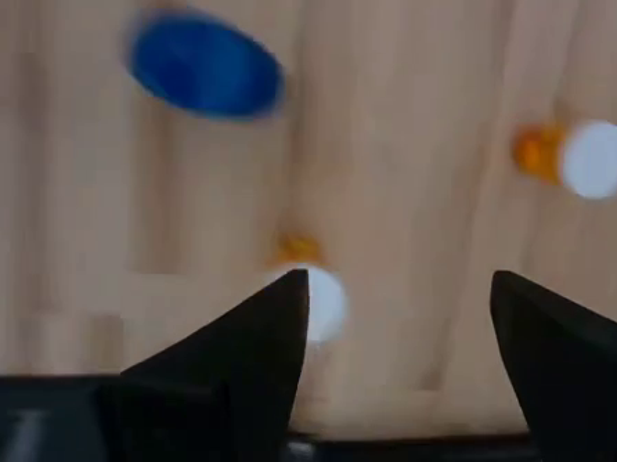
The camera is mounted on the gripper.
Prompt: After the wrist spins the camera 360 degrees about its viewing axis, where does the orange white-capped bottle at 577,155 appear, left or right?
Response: Right

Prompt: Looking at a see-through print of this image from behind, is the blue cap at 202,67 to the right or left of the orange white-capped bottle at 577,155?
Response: Right

